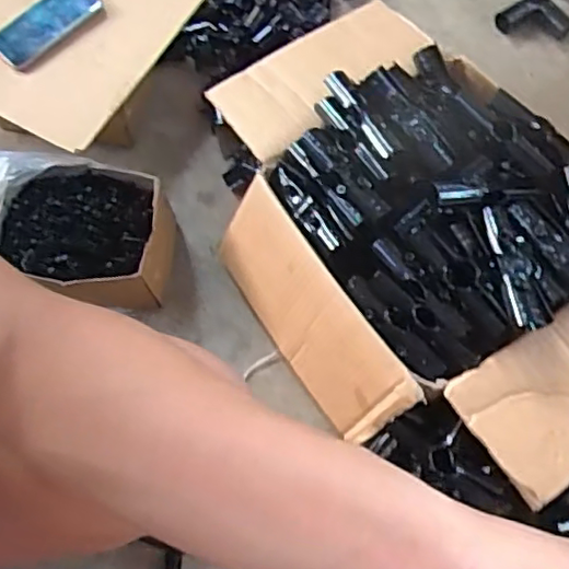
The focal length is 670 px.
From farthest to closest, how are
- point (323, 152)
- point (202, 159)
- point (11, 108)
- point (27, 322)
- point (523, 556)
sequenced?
point (202, 159) → point (11, 108) → point (323, 152) → point (27, 322) → point (523, 556)

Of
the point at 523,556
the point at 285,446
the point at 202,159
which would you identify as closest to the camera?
the point at 523,556

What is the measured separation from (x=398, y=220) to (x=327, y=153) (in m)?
0.106

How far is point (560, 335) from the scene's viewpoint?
0.668 meters

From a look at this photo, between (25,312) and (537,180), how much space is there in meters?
0.563

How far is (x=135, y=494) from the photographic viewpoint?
0.289 meters

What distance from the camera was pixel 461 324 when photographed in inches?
25.91

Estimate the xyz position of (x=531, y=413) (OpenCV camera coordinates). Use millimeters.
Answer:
(242, 126, 666)

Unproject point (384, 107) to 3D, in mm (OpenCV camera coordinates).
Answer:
(107, -188, 716)

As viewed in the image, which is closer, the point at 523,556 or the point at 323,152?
the point at 523,556

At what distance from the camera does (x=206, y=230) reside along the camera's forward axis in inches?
34.52

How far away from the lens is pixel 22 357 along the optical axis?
301 millimetres

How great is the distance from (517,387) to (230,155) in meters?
0.476

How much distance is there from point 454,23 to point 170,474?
3.059 feet

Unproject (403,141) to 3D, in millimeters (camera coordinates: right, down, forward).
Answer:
(125, -150, 706)

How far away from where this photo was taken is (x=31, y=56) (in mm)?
870

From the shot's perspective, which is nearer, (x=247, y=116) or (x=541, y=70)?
(x=247, y=116)

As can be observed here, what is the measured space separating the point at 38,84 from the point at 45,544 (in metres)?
0.619

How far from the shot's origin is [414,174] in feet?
2.280

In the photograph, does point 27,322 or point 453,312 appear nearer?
point 27,322

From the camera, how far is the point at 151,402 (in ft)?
0.961

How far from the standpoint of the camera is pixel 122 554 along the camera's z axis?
2.419 ft

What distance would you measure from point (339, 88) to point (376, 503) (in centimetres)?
57.5
